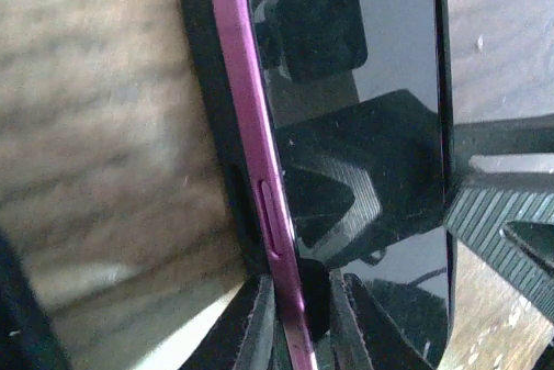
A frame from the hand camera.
the phone at x=320, y=36 from fingertips, gripper axes:
0 cm right, 5 cm up, 2 cm forward
